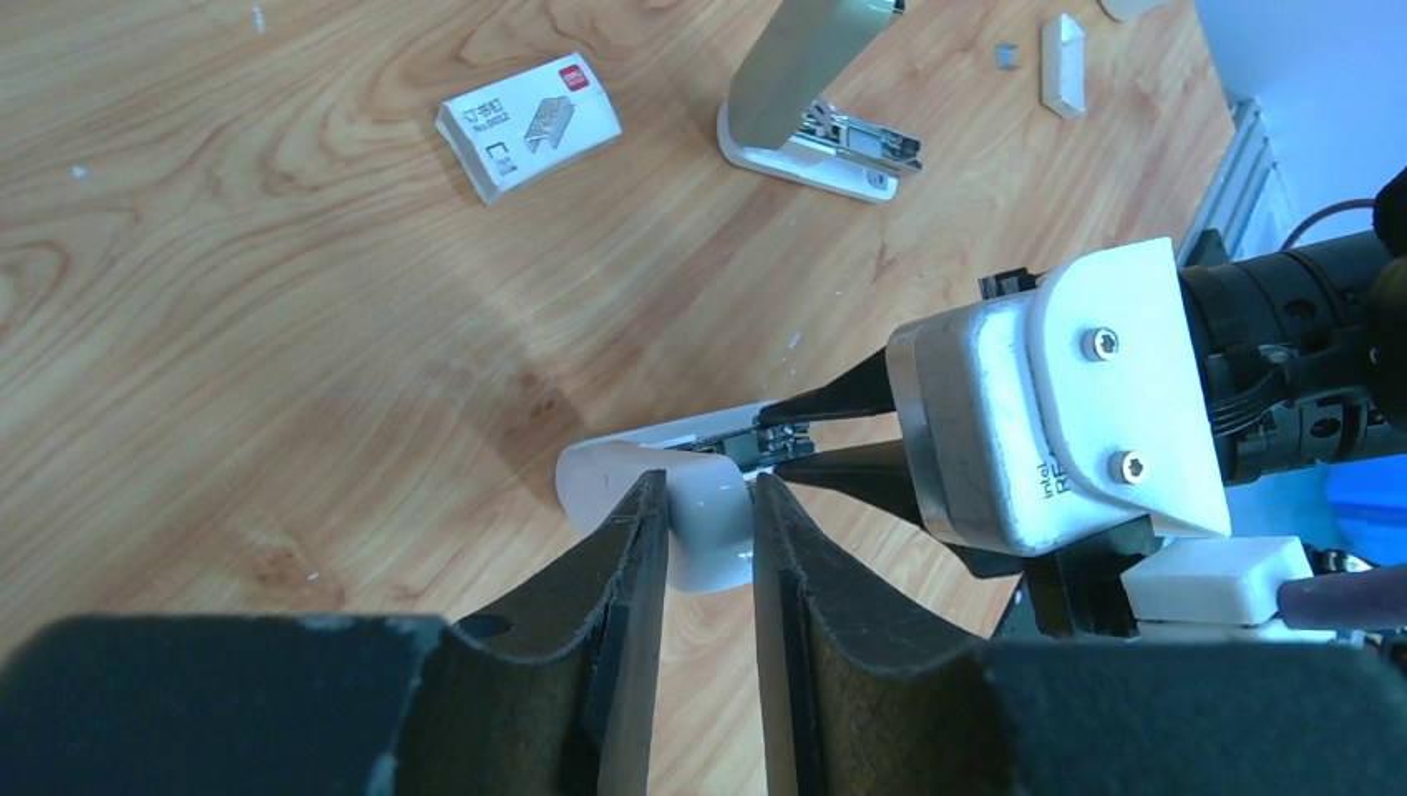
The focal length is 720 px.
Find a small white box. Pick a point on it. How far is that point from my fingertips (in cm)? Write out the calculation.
Where the fingertips would meet: at (709, 489), depth ≈ 14.9 cm
Small white box: at (535, 120), depth ≈ 23.4 cm
Ahead = object depth - fingertip depth = 23.4 - 14.9 = 8.5 cm
Right of the fingertips ≈ -5.8 cm
Down from the fingertips ≈ -11.1 cm
Total distance = √(ahead² + right² + down²) = √(8.5² + (-5.8)² + (-11.1)²) = 15.1 cm
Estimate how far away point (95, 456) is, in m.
0.178
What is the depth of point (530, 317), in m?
0.248
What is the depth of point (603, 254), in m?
0.266
